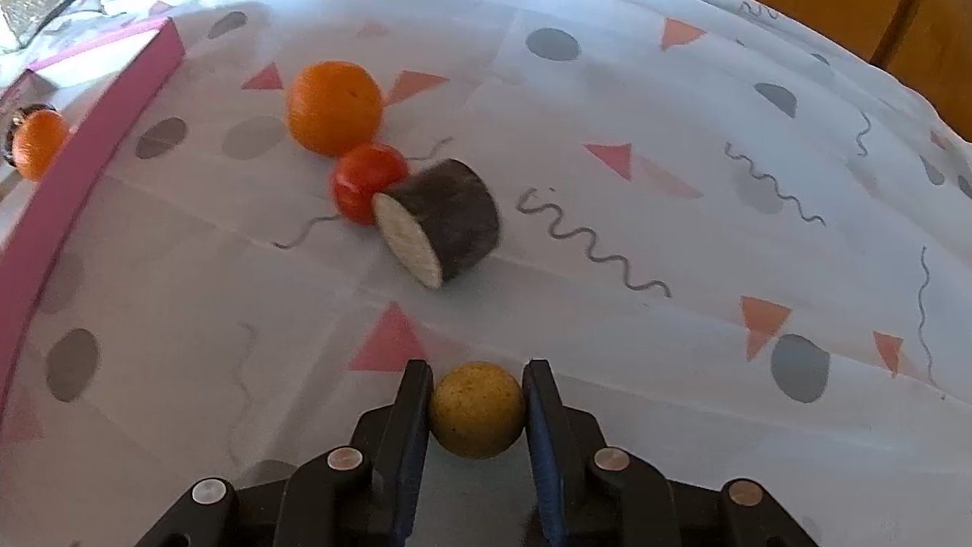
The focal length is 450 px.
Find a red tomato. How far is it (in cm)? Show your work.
Location: (367, 182)
Opposite edges: (341, 214), (388, 146)
Size in the image = √((388 − 341)² + (214 − 146)²) = 83 px
Physical size ≈ 2.9 cm
Distance from the camera = focal length × physical size ÷ size in the image = 450 × 2.9 ÷ 83 = 15.7 cm
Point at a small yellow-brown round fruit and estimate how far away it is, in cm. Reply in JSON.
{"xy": [477, 418], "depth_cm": 10.1}
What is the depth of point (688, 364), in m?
0.139
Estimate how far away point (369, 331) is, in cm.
14.0
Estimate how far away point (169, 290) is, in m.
0.141
